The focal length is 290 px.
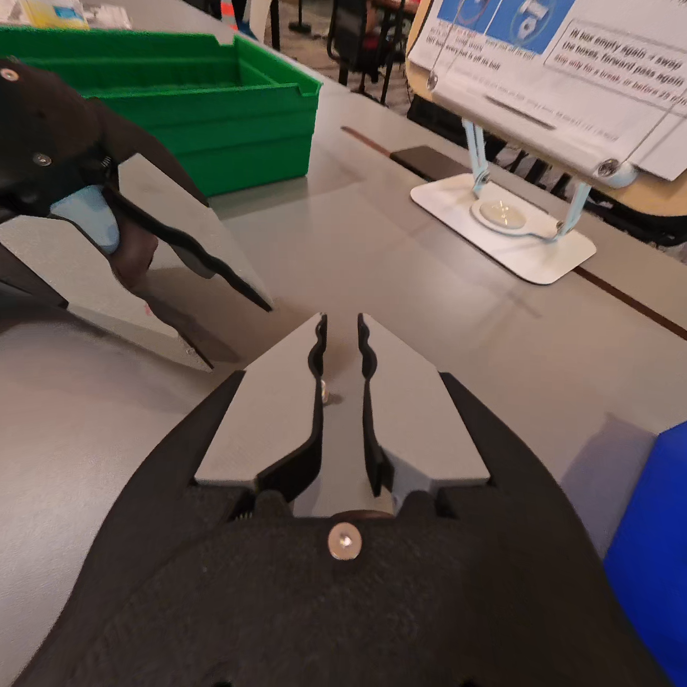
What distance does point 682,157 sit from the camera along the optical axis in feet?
0.645

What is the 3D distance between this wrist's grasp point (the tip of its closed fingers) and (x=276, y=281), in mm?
149

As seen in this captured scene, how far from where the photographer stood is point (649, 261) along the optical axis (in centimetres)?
39.1

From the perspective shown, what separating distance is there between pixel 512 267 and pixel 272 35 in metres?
4.728

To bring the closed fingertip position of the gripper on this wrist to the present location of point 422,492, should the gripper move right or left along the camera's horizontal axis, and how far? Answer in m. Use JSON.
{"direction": "right", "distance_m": 0.017}

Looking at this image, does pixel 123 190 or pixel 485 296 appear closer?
pixel 123 190

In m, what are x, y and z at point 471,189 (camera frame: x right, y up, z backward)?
(0.196, 0.236, -0.442)

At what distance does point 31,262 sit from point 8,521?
0.137 meters

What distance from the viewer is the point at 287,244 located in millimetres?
314

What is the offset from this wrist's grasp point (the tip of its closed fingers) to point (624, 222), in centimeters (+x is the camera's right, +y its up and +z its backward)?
(134.8, 56.6, -123.0)

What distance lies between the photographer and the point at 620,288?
34.7cm

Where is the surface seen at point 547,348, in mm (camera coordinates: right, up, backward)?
(193, -5, -272)

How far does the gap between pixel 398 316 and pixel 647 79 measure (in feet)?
0.780

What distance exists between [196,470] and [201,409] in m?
0.019

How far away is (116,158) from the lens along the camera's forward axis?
0.143 metres

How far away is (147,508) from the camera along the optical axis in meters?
0.058

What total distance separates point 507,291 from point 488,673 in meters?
0.337

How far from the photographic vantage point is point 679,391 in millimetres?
262

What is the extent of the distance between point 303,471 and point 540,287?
0.359 m

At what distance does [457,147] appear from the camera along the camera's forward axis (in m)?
0.552

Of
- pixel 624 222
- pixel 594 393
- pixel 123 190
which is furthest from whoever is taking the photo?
pixel 624 222

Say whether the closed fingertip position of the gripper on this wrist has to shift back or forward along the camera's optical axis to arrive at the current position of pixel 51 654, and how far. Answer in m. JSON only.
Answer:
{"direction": "back", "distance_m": 0.112}

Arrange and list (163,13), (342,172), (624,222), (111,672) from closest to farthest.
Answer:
(111,672) < (342,172) < (163,13) < (624,222)

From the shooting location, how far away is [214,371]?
0.215 meters

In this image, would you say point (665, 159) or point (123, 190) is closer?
point (123, 190)

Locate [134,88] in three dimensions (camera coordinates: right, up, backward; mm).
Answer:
(-273, 333, -377)
